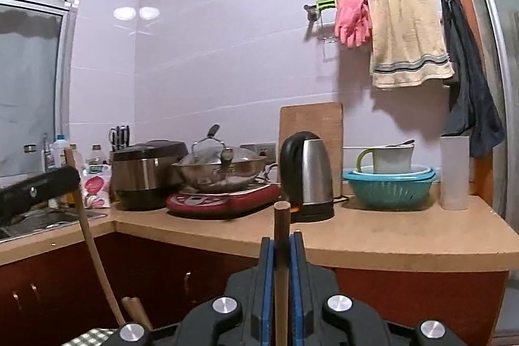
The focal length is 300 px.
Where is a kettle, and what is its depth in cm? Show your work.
Position in the image: (306, 179)
Endpoints: (280, 179), (330, 173)
Apparent size = sqrt((330 - 280)**2 + (179 - 173)**2) = 50 px
Real size ~ 13.7 cm
Depth = focal length * real size / apparent size = 300 * 13.7 / 50 = 82.2 cm
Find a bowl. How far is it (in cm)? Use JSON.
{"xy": [377, 190], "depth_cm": 81.8}
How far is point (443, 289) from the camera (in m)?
0.49
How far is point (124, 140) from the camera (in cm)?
119.5
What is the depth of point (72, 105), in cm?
122.6
